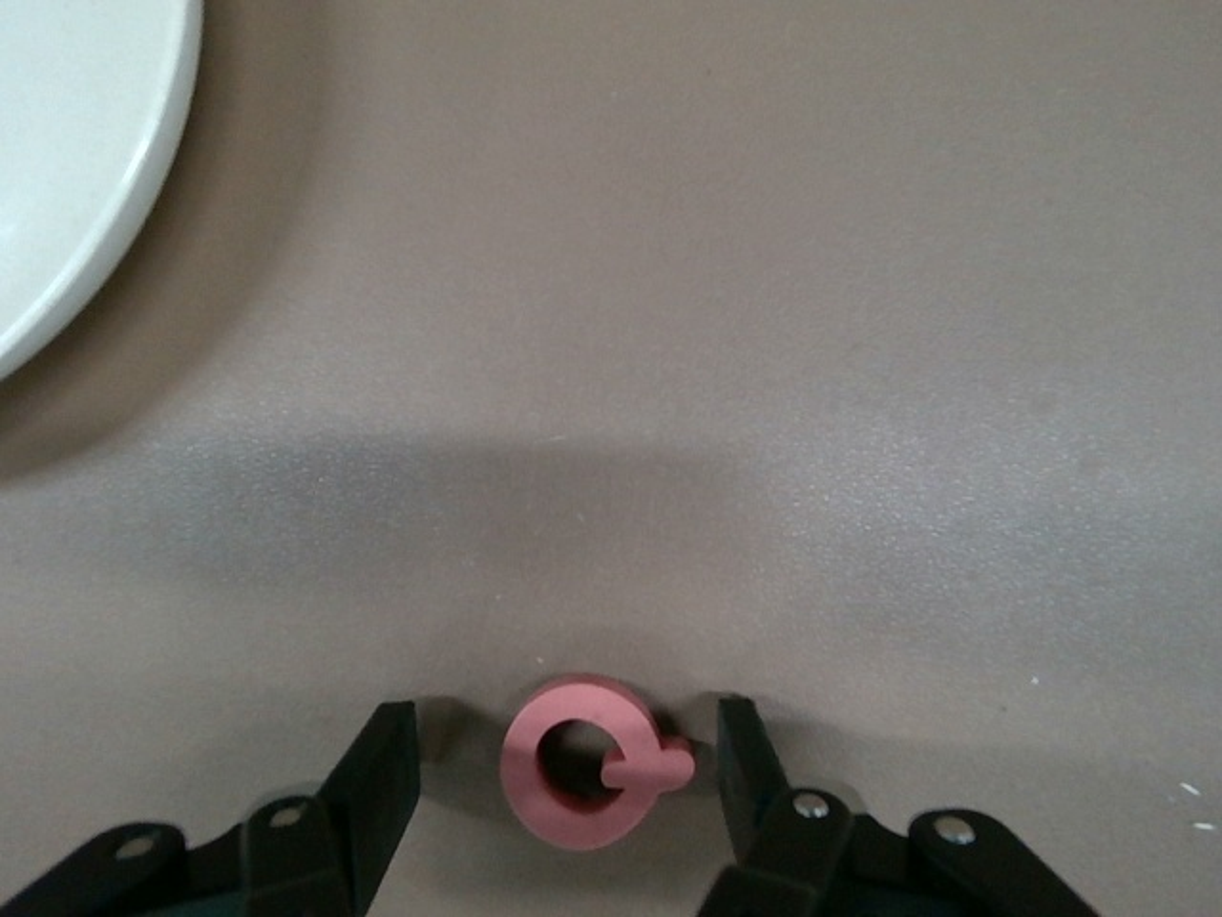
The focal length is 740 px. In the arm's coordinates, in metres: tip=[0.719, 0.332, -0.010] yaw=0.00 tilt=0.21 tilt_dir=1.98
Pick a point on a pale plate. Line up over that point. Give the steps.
Pale plate: at (77, 170)
Going straight down, the gripper lands at: (567, 730)
Error right in the picture ≈ -0.101 m
Error up in the picture ≈ 0.122 m
Picture right, in the arm's axes = (cos(yaw), sin(yaw)) = (cos(0.00), sin(0.00)) = (1.000, 0.000)
Picture up, in the arm's axes = (-sin(yaw), cos(yaw)) = (0.000, 1.000)
Move = error right × picture right + error up × picture up = -0.101 × (1.000, 0.000) + 0.122 × (0.000, 1.000) = (-0.101, 0.122) m
Target = tip + move = (0.719, 0.332) + (-0.101, 0.122) = (0.618, 0.454) m
Distance to move = √((-0.101)² + 0.122²) = 0.158 m
Lined up before the move (within 0.02 m)? 0.158 ≥ 0.02, so no
